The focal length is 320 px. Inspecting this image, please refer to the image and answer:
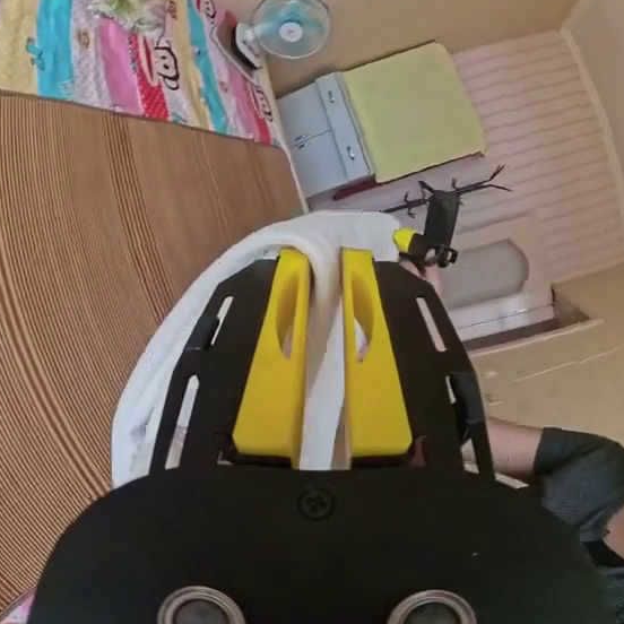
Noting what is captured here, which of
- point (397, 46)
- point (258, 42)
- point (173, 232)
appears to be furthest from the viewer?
point (397, 46)

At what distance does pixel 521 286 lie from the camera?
8.358 feet

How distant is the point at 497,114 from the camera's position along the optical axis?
2080 mm

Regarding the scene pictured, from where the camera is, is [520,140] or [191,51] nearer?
[191,51]

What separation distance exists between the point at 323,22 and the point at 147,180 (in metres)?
1.06

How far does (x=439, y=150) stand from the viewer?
6.907 ft

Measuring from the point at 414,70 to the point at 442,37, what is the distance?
38.5 centimetres

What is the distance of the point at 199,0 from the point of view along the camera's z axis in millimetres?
864

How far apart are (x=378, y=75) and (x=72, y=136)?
2403mm

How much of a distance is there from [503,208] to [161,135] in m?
2.71

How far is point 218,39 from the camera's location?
0.98 metres

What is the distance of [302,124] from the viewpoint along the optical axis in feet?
7.30

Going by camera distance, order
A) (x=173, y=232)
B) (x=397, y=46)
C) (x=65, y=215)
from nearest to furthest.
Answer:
(x=65, y=215)
(x=173, y=232)
(x=397, y=46)

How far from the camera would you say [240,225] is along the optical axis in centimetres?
96.5

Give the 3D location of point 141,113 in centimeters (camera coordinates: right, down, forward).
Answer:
(-44.5, -47.9, 63.3)

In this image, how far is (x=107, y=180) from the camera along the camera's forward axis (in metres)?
0.54

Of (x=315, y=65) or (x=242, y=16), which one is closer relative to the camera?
(x=242, y=16)

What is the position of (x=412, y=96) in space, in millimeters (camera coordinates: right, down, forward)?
(778, -1654, 2010)

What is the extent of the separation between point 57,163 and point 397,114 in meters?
2.38

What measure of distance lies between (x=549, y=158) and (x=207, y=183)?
2844 mm

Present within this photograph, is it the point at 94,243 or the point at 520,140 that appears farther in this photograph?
the point at 520,140

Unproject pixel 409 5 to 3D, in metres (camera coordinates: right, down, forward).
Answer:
(0.592, -1.866, 1.287)

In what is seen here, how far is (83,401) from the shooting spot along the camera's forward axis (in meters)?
0.44
